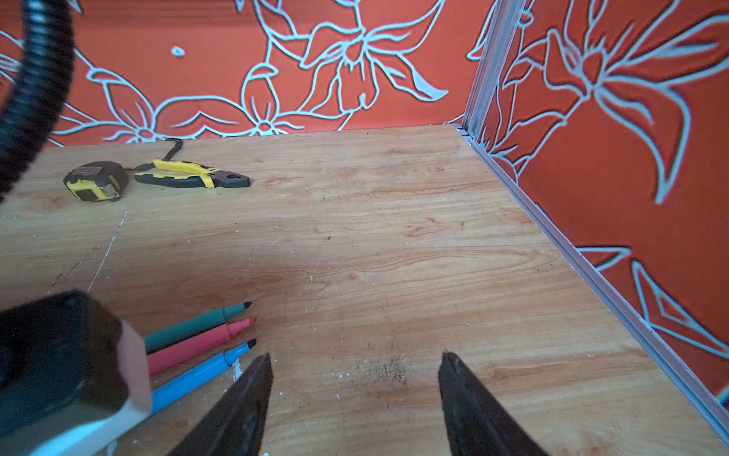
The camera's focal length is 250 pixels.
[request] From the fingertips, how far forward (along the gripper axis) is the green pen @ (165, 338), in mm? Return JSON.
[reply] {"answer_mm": 103}
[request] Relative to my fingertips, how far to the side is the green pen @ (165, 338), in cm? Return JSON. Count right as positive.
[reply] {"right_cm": -17.1}
